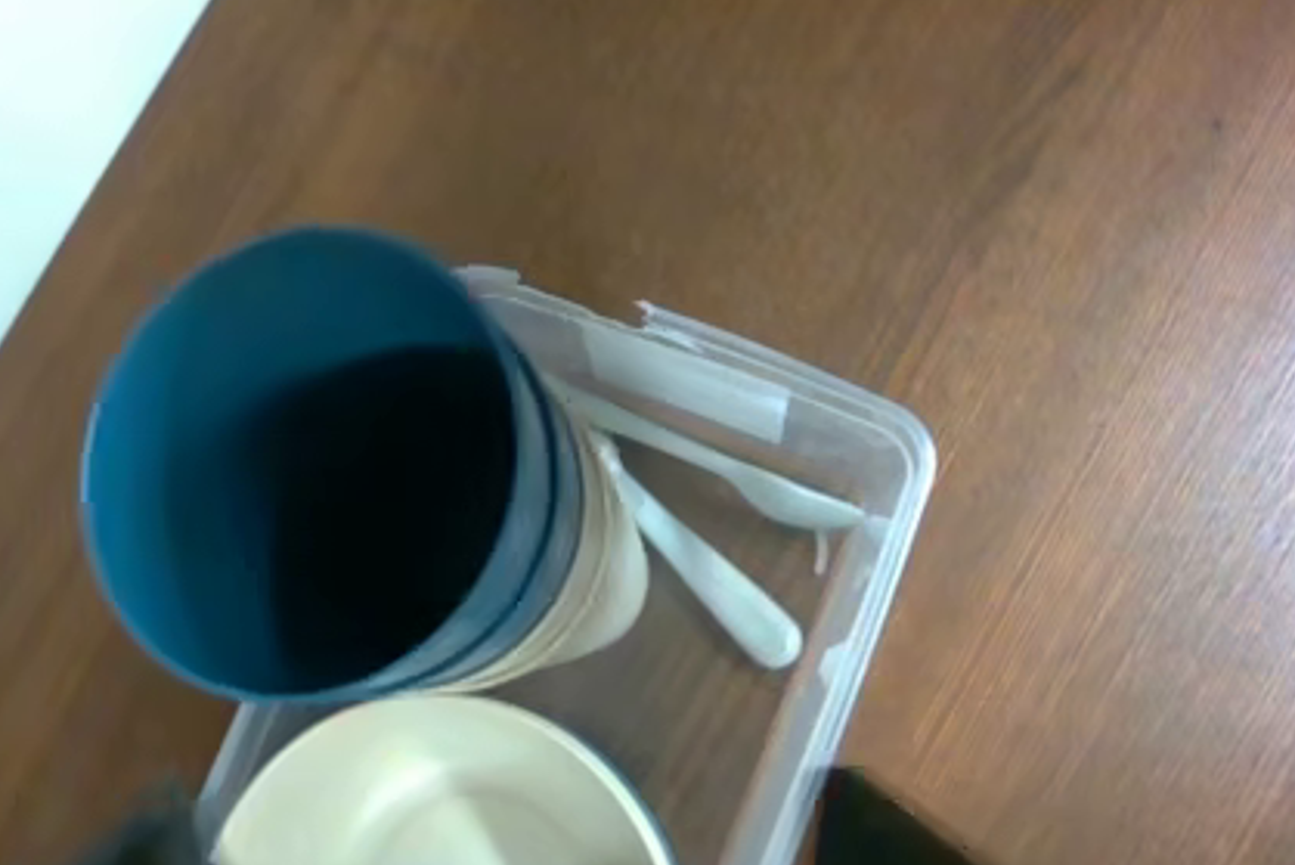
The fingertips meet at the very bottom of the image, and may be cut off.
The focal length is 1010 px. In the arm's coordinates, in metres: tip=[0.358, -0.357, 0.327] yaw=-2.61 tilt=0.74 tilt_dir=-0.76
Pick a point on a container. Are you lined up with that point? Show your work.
Container: at (720, 730)
Going straight down, the gripper lands at: (717, 747)
Offset right in the image: about 0.001 m
Offset up in the image: about 0.008 m
Image right, in the arm's axes = (cos(yaw), sin(yaw)) = (cos(-2.61), sin(-2.61)) = (-0.862, -0.507)
Image up, in the arm's axes = (-sin(yaw), cos(yaw)) = (0.507, -0.862)
Move = offset right * image right + offset up * image up = 0.001 * (-0.862, -0.507) + 0.008 * (0.507, -0.862) = (0.003, -0.007) m
New position = tip + move = (0.358, -0.357) + (0.003, -0.007) = (0.361, -0.364) m
Distance to move = sqrt(0.003^2 + (-0.007)^2) = 0.008 m
Lined up (within 0.02 m)? 0.008 < 0.02, so yes
